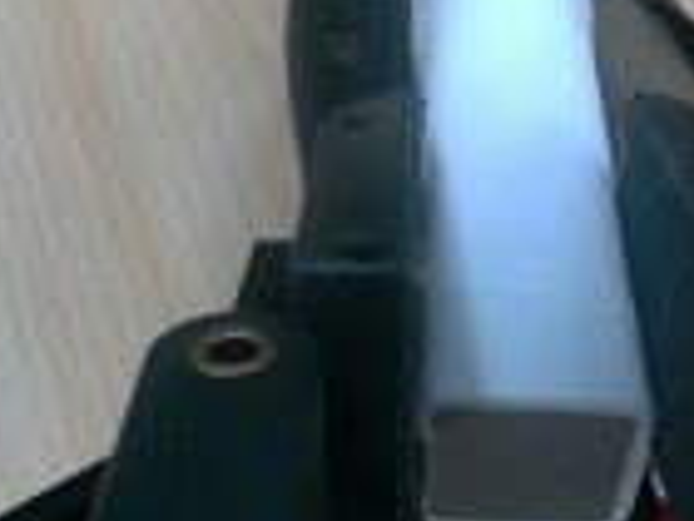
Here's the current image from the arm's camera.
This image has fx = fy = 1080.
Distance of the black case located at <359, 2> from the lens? About 196 mm.
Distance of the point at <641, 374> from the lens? About 90 mm.
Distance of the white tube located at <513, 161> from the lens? About 107 mm.
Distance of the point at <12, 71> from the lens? About 254 mm.
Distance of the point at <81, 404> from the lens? About 220 mm.
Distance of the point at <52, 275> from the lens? About 232 mm.
